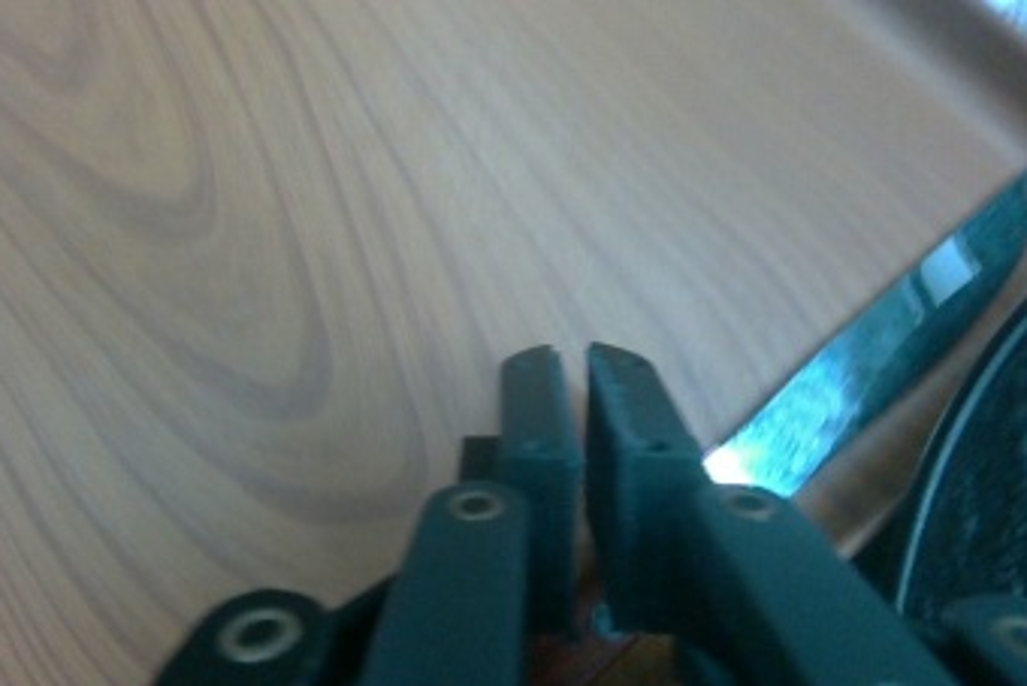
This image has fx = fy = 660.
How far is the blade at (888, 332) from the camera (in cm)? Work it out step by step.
Actual size ≈ 1.4 cm
Edges: (868, 310), (923, 370)
Apparent size = √((923 − 868)² + (370 − 310)²) = 81 px
Depth = focal length × actual size / apparent size = 660 × 1.4 / 81 = 11.4 cm
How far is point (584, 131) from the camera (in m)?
0.135
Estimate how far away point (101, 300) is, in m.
0.136
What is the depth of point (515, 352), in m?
0.127
